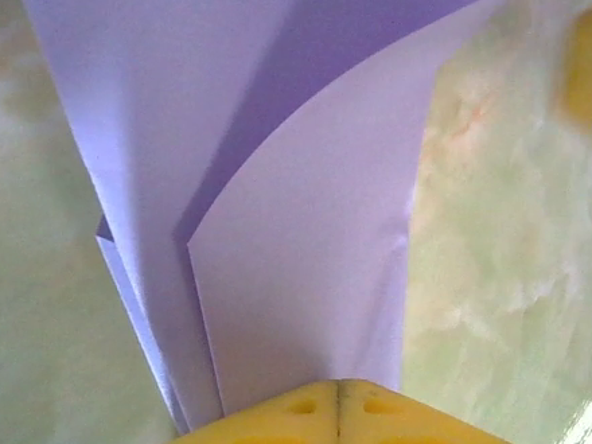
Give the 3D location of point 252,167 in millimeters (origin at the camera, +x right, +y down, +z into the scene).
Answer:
(-6, -8, 75)

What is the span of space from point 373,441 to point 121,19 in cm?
6.1

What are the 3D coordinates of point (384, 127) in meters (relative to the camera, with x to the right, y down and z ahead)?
(0.015, -0.016, 0.089)

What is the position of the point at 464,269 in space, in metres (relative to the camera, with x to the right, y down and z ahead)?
(0.037, 0.011, 0.115)

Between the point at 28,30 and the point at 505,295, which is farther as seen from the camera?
the point at 505,295

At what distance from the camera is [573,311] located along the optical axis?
0.496 feet

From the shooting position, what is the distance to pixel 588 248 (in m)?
0.151

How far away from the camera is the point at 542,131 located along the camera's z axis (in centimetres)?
12.6

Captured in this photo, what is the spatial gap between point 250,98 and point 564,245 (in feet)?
0.355

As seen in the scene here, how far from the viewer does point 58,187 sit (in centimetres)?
6.4

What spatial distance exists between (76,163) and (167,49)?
18 mm

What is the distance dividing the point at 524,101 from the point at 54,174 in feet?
0.330

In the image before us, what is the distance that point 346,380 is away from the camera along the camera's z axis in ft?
0.293

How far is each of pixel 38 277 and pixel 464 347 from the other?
9.1 centimetres

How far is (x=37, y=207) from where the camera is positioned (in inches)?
2.49

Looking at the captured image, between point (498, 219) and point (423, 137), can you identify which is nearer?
point (423, 137)

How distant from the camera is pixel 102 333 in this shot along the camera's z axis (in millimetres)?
70

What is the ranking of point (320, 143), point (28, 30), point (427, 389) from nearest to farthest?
point (28, 30)
point (320, 143)
point (427, 389)

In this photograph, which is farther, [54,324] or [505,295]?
[505,295]

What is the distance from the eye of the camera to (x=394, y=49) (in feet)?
0.288

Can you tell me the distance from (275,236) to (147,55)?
30 millimetres

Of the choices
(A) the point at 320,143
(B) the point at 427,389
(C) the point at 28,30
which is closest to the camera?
(C) the point at 28,30

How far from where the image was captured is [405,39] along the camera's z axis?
0.089 m
